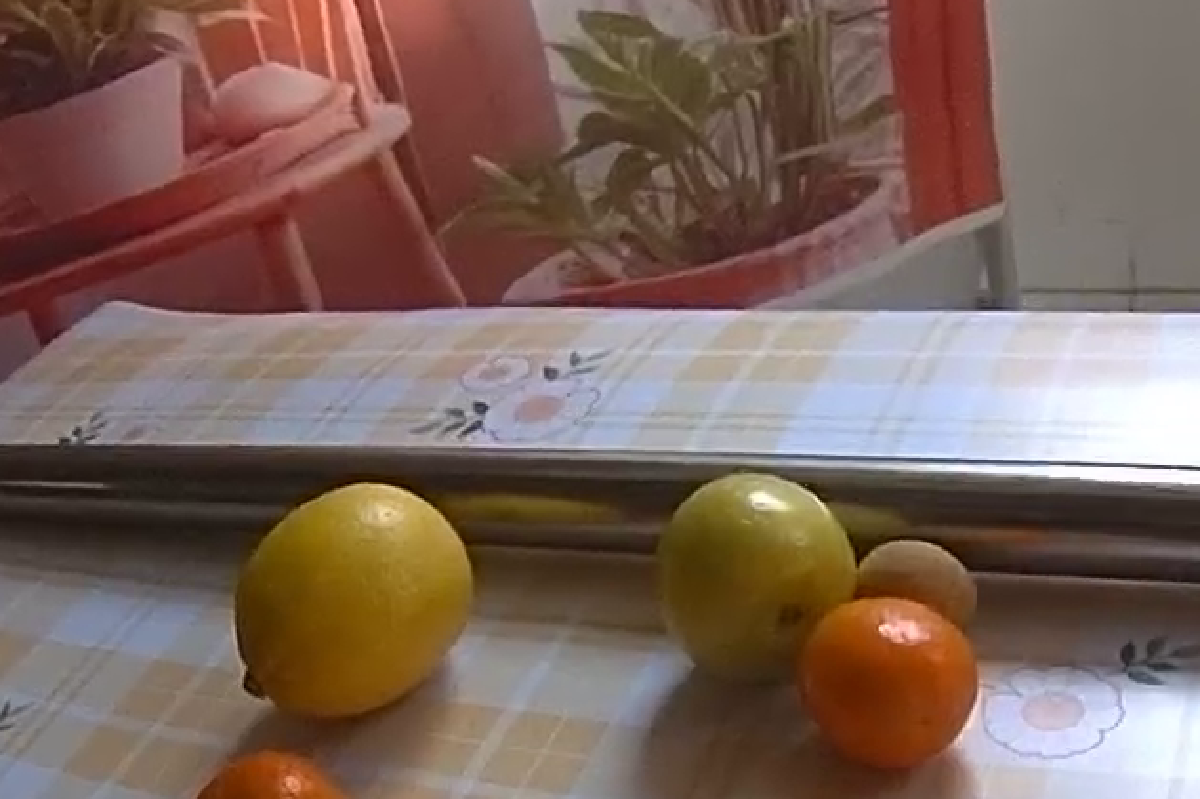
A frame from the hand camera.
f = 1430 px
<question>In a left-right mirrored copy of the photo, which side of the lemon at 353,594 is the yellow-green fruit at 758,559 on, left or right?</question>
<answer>Left.</answer>
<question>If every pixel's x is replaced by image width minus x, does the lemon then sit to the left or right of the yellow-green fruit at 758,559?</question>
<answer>Right.</answer>
